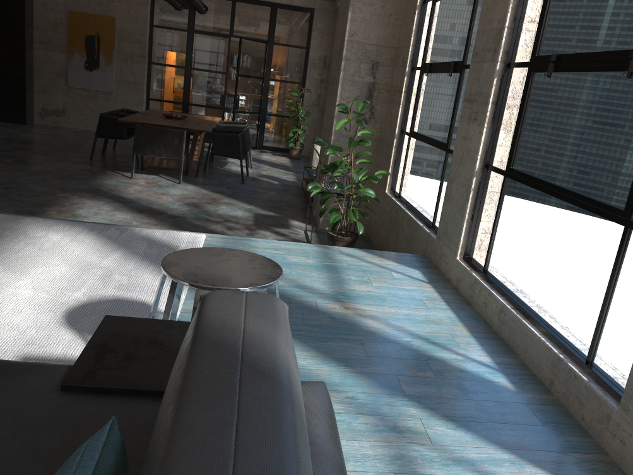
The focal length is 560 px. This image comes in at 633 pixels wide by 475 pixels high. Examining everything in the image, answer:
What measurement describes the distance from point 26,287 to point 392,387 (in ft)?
6.12

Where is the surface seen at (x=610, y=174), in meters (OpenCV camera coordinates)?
(1.24, -0.27, 2.35)

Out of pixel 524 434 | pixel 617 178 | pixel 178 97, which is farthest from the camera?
pixel 178 97

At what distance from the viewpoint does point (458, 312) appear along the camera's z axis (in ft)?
10.7

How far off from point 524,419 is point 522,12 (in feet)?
7.74

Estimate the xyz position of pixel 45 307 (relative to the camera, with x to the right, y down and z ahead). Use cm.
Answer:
(-126, 33, 261)

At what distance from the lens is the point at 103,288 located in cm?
292

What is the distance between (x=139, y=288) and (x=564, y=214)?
7.16 ft

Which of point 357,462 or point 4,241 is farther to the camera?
point 4,241

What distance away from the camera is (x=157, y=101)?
12.2m

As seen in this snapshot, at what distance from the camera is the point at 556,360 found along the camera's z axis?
2480mm

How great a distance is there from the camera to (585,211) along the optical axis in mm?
2498

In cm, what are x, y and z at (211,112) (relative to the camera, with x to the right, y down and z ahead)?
(-234, -276, 1241)

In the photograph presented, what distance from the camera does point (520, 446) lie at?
2.05 meters

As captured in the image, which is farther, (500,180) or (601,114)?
(500,180)

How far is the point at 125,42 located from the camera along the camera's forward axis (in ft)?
38.2

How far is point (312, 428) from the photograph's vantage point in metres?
1.34

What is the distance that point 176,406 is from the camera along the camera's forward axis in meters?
0.87

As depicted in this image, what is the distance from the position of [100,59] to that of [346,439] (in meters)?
11.6

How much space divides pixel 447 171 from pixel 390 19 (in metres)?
2.48

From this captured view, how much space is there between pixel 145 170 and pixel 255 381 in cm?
808

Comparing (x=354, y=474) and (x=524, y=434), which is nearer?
(x=354, y=474)

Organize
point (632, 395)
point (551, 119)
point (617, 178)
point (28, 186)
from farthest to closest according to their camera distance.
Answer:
point (28, 186) > point (551, 119) > point (617, 178) > point (632, 395)
